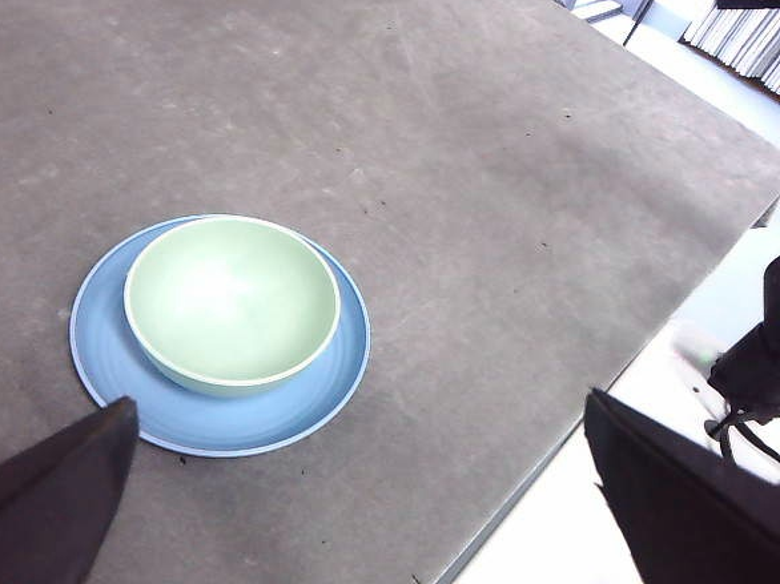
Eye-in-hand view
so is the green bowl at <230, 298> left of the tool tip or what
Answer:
yes
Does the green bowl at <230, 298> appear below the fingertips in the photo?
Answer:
no
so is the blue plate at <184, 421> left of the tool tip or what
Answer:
yes
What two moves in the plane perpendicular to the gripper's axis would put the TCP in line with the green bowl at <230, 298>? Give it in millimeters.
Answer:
left by 101, then down by 110
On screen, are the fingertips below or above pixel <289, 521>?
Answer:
above
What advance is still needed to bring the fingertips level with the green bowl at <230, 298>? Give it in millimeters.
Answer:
309
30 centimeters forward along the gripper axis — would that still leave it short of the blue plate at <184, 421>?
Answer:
no
